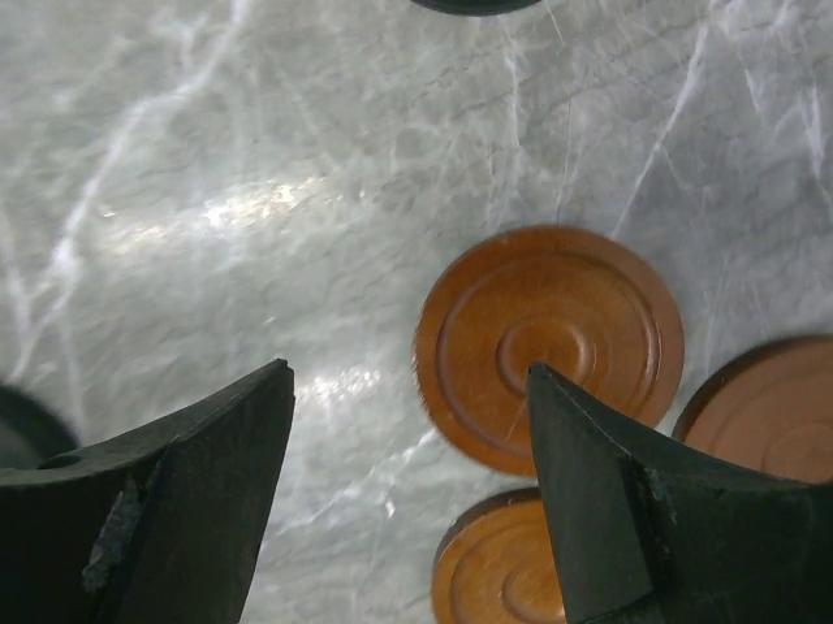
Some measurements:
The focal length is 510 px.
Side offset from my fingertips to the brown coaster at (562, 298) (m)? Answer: right by 0.060 meters
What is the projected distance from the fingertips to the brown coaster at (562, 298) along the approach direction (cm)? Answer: 5.4 centimeters
